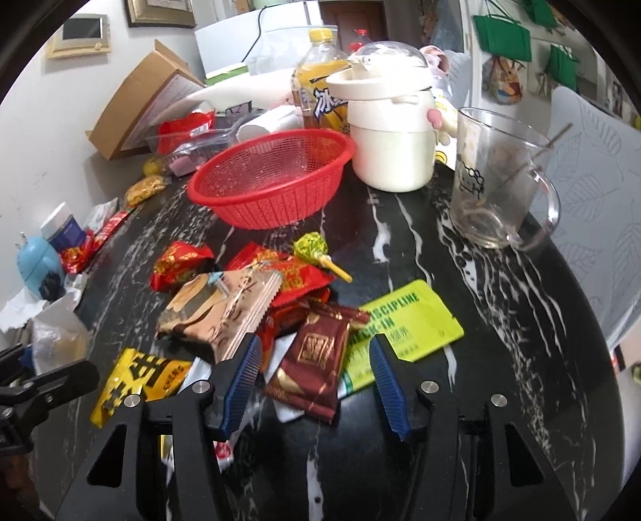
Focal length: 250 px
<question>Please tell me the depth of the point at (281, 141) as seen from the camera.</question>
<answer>11.6 in</answer>
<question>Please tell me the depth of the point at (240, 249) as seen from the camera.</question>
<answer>9.1 in</answer>
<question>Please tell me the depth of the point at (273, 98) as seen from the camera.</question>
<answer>18.8 in</answer>
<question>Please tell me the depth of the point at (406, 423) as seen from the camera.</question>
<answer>2.5 in</answer>
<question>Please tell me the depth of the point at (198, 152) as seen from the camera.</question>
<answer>16.0 in</answer>
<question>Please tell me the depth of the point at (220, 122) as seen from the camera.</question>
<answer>16.4 in</answer>
